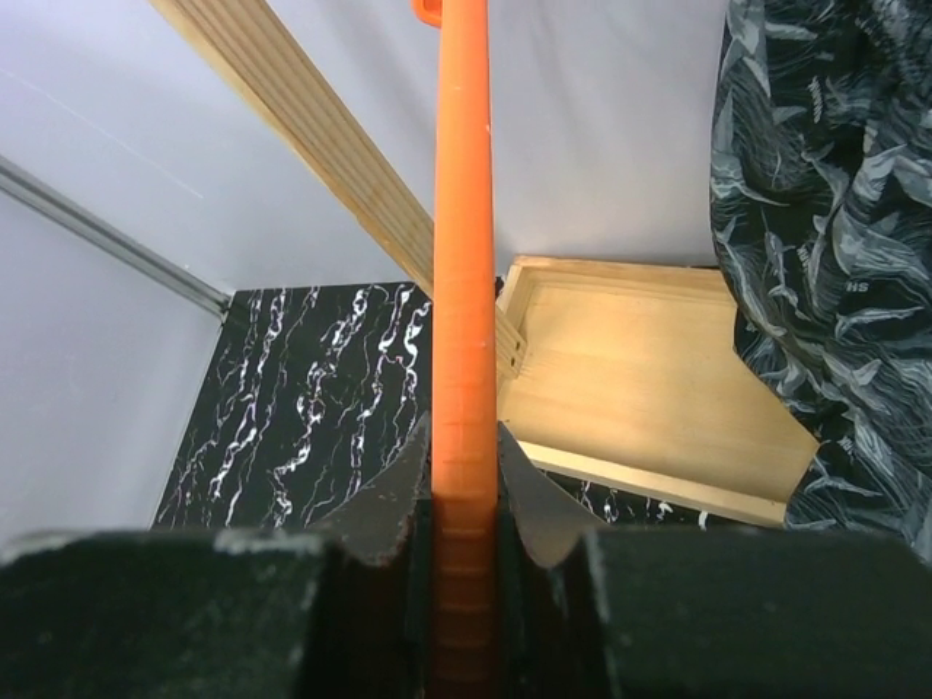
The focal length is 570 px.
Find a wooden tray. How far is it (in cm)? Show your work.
Position in the image: (632, 396)
Opposite edges: (627, 490), (684, 268)
Size in pixels = √((684 - 627)² + (490 - 268)²) = 229 px
True size ≈ 24.4 cm
Distance from the camera = focal length · true size / size in pixels = 570 · 24.4 / 229 = 60.7 cm
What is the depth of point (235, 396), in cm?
87.4
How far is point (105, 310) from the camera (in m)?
0.83
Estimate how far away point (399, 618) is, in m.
0.06
